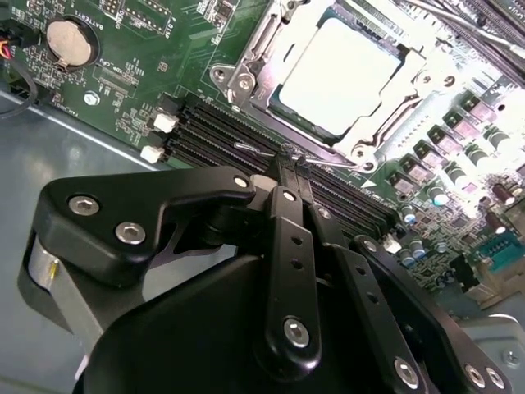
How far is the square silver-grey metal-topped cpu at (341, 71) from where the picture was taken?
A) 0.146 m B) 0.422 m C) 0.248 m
A
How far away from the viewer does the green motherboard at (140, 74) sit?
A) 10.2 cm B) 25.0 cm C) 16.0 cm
C
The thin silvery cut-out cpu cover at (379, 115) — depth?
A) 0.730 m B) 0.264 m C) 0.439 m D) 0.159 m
D
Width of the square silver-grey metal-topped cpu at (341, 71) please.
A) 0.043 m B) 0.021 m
A
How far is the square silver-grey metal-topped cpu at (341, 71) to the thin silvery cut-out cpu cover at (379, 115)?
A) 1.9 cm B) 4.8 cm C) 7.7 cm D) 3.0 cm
D
